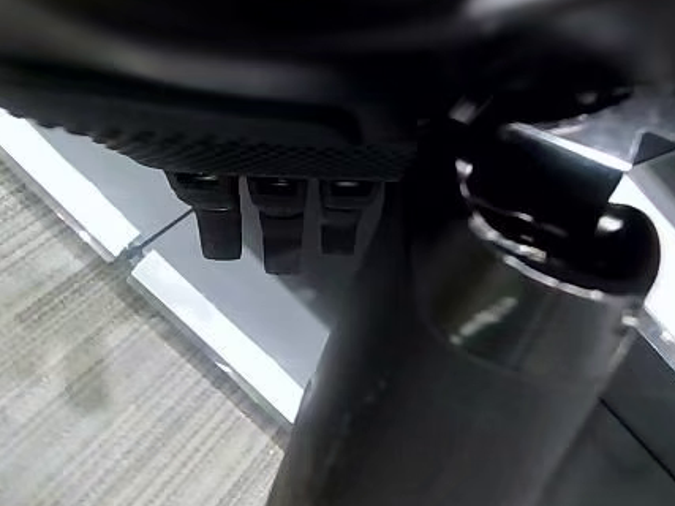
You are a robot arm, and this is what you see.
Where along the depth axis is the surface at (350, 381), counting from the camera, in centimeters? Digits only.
8
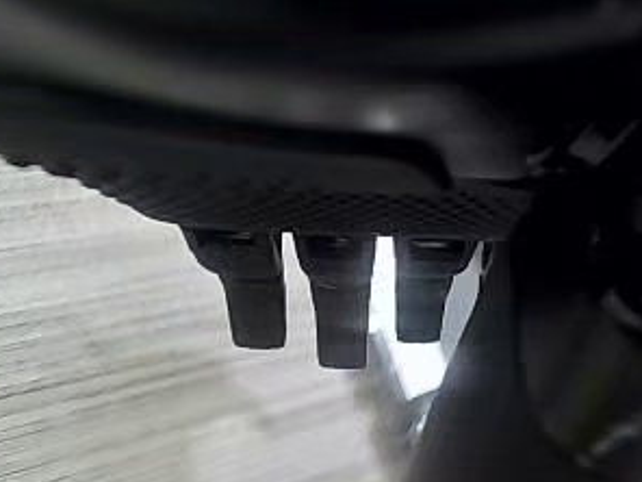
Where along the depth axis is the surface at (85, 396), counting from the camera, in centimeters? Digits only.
55
